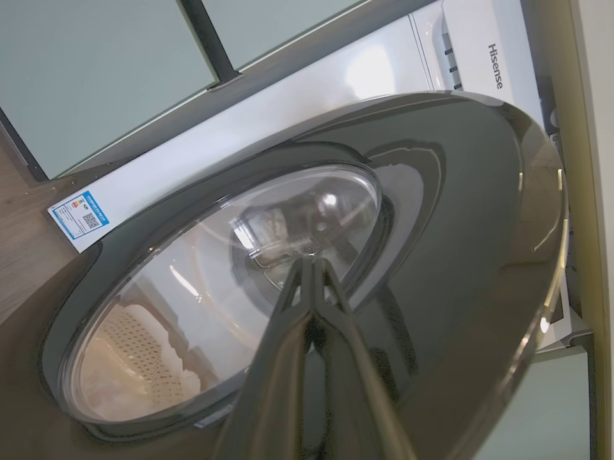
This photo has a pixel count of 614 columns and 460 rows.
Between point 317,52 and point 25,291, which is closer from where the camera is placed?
point 317,52

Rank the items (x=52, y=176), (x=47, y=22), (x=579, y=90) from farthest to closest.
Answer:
(x=52, y=176)
(x=47, y=22)
(x=579, y=90)

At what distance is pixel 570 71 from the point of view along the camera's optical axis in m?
0.335

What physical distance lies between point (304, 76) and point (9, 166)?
58.6 cm

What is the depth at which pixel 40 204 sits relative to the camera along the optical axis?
0.595 meters

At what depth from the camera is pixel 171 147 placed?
1.591 ft

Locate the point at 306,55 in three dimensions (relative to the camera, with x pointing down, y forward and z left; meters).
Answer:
(-0.230, 0.408, 0.001)

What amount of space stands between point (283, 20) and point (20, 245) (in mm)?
590

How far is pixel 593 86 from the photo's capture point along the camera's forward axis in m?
0.317

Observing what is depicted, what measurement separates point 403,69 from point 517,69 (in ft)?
0.452

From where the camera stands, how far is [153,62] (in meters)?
0.426

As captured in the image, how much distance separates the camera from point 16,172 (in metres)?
0.585

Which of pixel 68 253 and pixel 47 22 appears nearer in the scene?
pixel 47 22

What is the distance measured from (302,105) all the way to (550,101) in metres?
0.318

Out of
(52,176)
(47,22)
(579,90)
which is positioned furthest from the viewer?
(52,176)

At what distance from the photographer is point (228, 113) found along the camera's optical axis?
0.450 m

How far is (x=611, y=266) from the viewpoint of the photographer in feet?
1.276

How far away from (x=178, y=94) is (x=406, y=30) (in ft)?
1.036

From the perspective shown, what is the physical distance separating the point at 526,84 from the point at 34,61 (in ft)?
2.255

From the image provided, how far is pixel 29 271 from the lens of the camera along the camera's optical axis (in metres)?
0.559

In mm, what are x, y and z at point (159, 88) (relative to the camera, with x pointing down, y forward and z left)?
(-201, 443, 209)

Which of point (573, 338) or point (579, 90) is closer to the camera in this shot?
point (579, 90)

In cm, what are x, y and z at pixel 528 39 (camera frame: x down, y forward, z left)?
(-23.0, 35.6, -26.6)
